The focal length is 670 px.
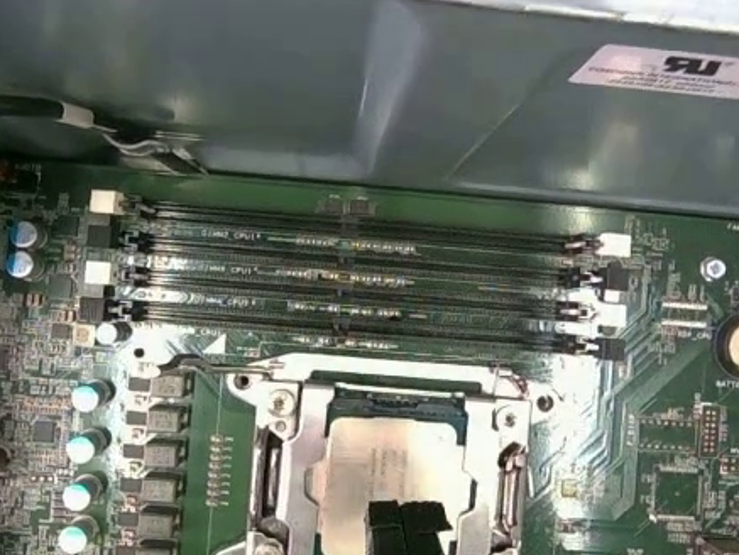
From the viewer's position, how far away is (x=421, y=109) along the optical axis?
13.3 centimetres

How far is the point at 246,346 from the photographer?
0.205m

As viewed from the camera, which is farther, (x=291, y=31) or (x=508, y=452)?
(x=508, y=452)

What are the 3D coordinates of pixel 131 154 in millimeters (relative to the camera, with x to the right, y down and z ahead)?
(-67, -35, 188)

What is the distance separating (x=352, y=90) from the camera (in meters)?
0.130

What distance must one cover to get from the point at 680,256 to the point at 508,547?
10.6cm

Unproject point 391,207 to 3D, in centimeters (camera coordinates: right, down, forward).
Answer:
(0.7, -2.2, 20.8)

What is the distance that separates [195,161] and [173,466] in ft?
0.301

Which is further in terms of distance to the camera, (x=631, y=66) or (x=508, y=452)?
(x=508, y=452)

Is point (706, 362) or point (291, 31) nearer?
point (291, 31)

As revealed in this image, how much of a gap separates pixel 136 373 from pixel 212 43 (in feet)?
0.401

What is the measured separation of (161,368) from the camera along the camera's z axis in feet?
0.667

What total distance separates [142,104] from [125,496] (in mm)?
119

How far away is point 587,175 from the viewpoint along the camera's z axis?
0.181 meters

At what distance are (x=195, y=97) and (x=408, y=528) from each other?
0.336 ft

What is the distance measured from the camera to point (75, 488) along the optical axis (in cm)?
19.3

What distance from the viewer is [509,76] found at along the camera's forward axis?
0.365ft

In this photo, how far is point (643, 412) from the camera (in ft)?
0.699

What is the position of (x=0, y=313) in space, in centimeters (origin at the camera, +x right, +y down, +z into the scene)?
(-11.2, 1.1, 20.1)

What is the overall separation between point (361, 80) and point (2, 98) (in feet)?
0.273

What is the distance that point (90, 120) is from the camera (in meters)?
0.165
